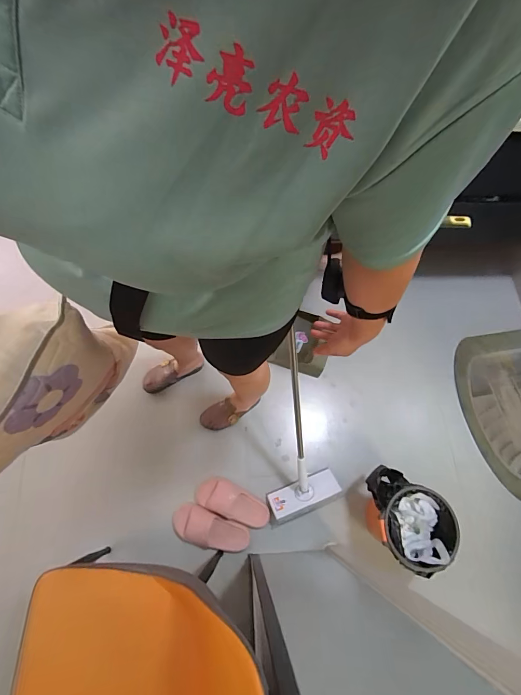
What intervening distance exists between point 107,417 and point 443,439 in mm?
1371

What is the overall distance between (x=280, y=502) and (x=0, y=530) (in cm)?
90.6

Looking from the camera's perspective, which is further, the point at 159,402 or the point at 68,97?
the point at 159,402

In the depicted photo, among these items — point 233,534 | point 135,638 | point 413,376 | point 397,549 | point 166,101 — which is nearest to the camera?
point 166,101

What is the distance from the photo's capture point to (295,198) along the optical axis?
0.584 ft

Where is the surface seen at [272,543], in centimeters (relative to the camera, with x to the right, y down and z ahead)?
(4.0, 67.4, 119.8)

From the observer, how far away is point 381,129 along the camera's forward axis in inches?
5.74

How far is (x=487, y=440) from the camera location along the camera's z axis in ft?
4.42

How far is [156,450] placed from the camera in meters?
1.53

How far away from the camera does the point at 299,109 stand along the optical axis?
0.15 meters

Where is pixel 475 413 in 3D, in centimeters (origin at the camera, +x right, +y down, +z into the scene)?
(85.2, 26.3, 138.3)

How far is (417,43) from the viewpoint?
0.407ft

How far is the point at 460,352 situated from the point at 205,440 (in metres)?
1.17

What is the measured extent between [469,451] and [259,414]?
0.82 m

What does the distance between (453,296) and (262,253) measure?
5.240 feet

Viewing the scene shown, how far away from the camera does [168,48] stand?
0.464 feet

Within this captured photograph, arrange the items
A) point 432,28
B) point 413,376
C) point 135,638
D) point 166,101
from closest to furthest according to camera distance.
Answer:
point 432,28
point 166,101
point 135,638
point 413,376

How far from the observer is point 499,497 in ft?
4.15

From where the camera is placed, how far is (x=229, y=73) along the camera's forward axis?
0.14 metres

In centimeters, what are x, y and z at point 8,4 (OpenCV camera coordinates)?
(-10.0, -13.6, 13.8)

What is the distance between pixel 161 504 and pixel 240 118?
1.55 m

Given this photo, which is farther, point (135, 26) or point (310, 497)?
point (310, 497)

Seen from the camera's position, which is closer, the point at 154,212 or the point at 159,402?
the point at 154,212
